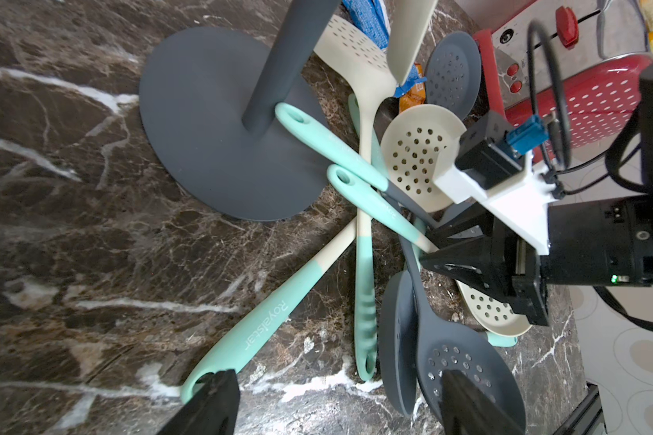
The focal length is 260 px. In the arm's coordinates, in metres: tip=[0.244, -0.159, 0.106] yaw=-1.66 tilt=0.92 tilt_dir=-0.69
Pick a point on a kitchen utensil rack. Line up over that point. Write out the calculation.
Kitchen utensil rack: at (209, 142)
Where the gripper would land: (255, 349)
Gap right in the picture ≈ -0.038 m
Gap up in the picture ≈ 0.124 m
Picture right, in the arm's axes = (cos(yaw), sin(yaw)) = (cos(-1.66), sin(-1.66)) = (-0.089, -0.996)
Picture up, in the arm's axes = (-sin(yaw), cos(yaw)) = (0.996, -0.089)
Move = gap right * picture right + gap up * picture up = -0.038 * (-0.089, -0.996) + 0.124 * (0.996, -0.089) = (0.127, 0.027) m
Target = tip + move = (0.244, -0.159) + (0.127, 0.027) = (0.371, -0.132) m
Distance to move = sqrt(0.127^2 + 0.027^2) = 0.130 m
Lined up to begin with (within 0.02 m)? 0.130 >= 0.02, so no
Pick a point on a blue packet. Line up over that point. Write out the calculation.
Blue packet: at (366, 20)
Where the gripper would land: (255, 349)
Gap right in the picture ≈ 0.095 m
Gap up in the picture ≈ 0.304 m
Picture right, in the arm's axes = (cos(yaw), sin(yaw)) = (cos(-1.66), sin(-1.66)) = (-0.089, -0.996)
Picture up, in the arm's axes = (-sin(yaw), cos(yaw)) = (0.996, -0.089)
Move = gap right * picture right + gap up * picture up = 0.095 * (-0.089, -0.996) + 0.304 * (0.996, -0.089) = (0.294, -0.122) m
Target = tip + move = (0.244, -0.159) + (0.294, -0.122) = (0.538, -0.281) m
Distance to move = sqrt(0.294^2 + (-0.122)^2) = 0.318 m
Lined up to begin with (within 0.02 m)? 0.318 >= 0.02, so no
